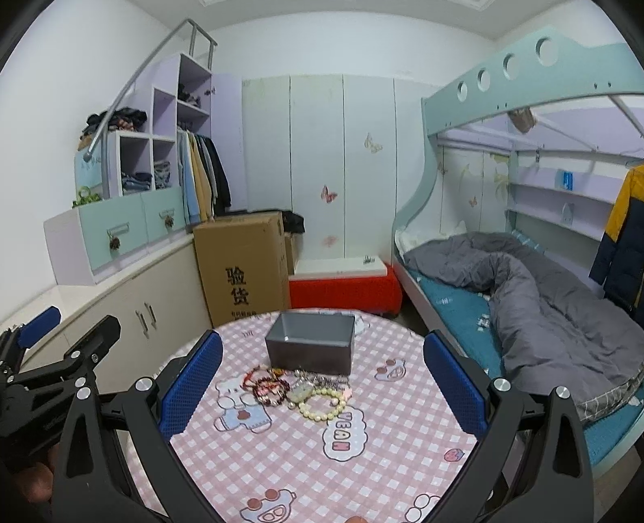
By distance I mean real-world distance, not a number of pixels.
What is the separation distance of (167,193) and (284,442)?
128.0 centimetres

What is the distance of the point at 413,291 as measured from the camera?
4.812ft

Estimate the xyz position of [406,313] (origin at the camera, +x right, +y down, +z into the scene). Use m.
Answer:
(0.654, 0.399, 1.834)

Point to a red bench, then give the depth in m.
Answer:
(343, 288), 1.667 m

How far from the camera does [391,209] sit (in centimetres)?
185.6

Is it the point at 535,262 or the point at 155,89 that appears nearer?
the point at 155,89

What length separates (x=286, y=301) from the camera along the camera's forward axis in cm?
143.4

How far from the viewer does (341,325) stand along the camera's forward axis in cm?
46.5

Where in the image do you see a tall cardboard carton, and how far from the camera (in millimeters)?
[242,266], 1244 millimeters

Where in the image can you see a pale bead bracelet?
[323,406]

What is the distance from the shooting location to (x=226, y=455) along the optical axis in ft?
0.786

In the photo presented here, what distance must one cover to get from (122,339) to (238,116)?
5.305 feet

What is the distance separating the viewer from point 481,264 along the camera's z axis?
44.48 inches

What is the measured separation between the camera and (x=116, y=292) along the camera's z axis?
25.76 inches

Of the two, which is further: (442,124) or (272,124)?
(272,124)

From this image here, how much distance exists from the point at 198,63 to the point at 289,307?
1.816 metres

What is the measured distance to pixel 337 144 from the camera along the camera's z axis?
1705 mm

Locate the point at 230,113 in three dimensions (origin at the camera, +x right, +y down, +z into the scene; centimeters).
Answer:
(-67.1, -109.2, 153.3)

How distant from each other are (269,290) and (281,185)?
0.880 meters

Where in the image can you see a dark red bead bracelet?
(271, 390)

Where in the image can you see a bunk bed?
(465, 316)

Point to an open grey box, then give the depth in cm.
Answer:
[310,348], 38.4 cm

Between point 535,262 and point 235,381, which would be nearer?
point 235,381
